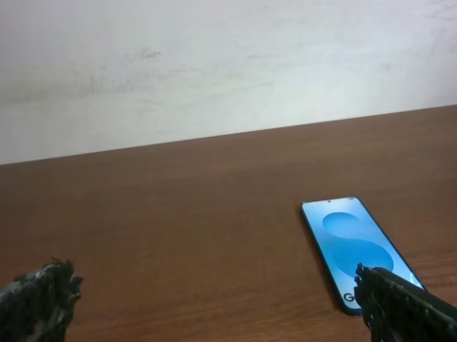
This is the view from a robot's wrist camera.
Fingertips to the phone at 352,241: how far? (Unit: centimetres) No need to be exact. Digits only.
28
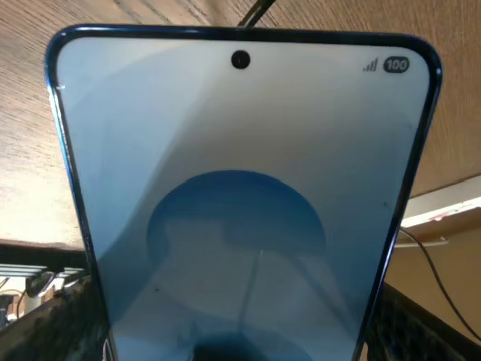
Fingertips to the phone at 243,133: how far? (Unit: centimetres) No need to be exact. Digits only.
5
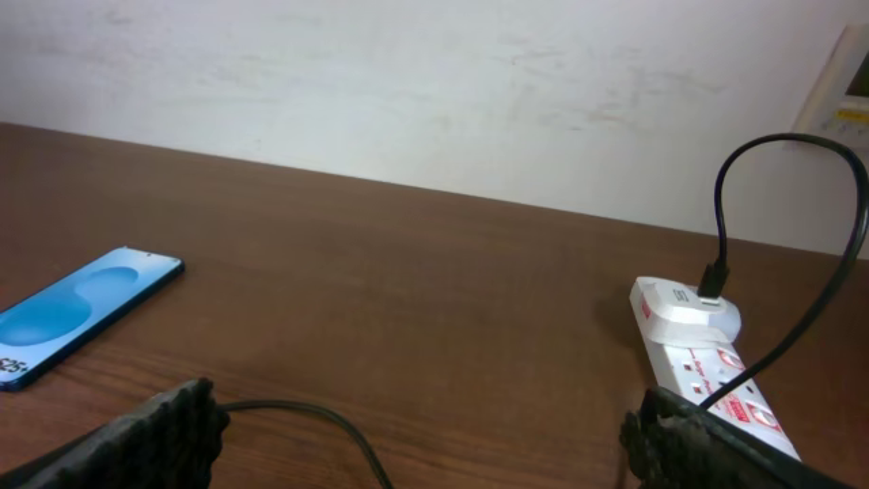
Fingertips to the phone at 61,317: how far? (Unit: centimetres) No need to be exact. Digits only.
36
